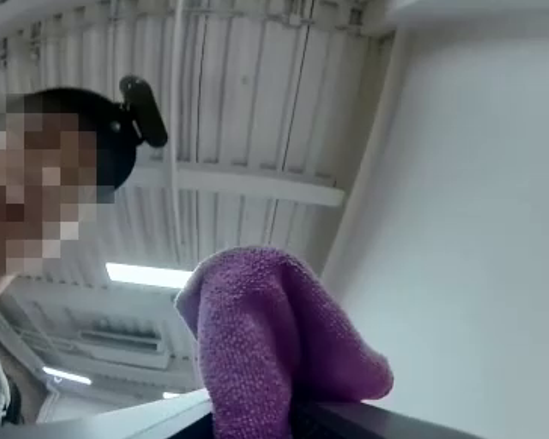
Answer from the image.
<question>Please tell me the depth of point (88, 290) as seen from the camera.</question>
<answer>around 2.38 meters</answer>
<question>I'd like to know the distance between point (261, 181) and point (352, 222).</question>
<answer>around 0.76 meters</answer>
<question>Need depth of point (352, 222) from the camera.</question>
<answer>around 1.78 meters</answer>
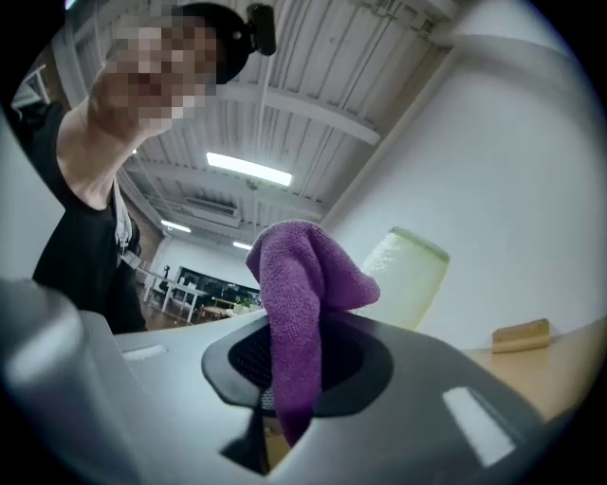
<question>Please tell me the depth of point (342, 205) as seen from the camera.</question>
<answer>around 2.16 meters</answer>
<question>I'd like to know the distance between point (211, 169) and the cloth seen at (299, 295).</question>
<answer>around 3.14 meters</answer>
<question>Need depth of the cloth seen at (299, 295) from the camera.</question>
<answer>around 0.07 meters</answer>
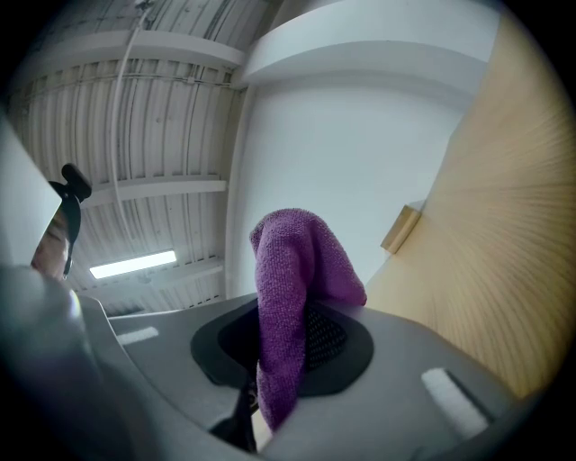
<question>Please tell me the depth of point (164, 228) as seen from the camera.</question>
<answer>around 1.62 meters</answer>
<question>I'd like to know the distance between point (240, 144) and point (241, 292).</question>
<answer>around 2.44 meters</answer>
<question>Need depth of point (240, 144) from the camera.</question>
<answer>around 1.44 meters</answer>
